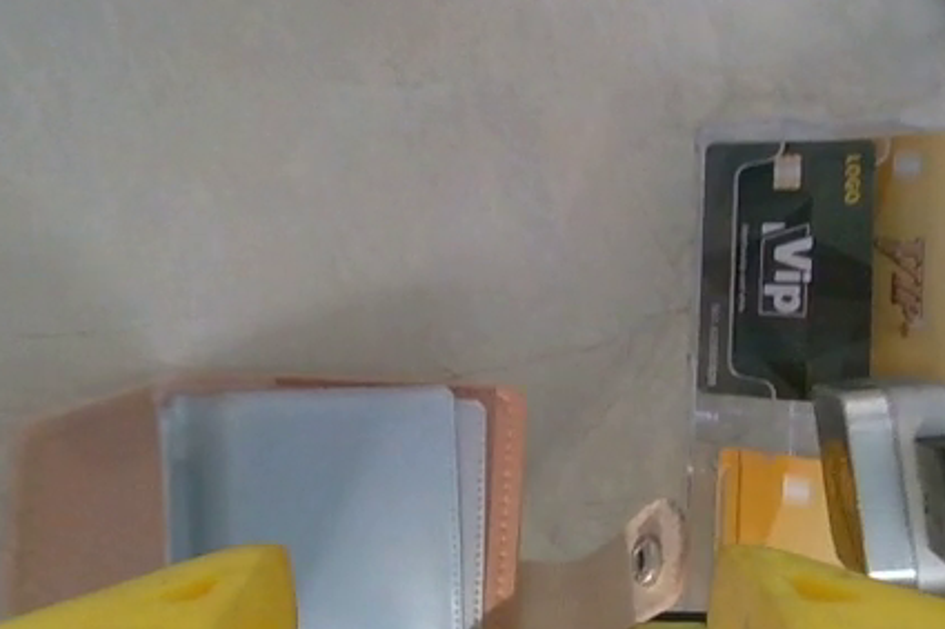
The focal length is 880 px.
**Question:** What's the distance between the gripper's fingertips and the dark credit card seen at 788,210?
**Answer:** 0.223 m

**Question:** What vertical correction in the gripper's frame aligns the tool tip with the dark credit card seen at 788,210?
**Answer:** down 0.038 m

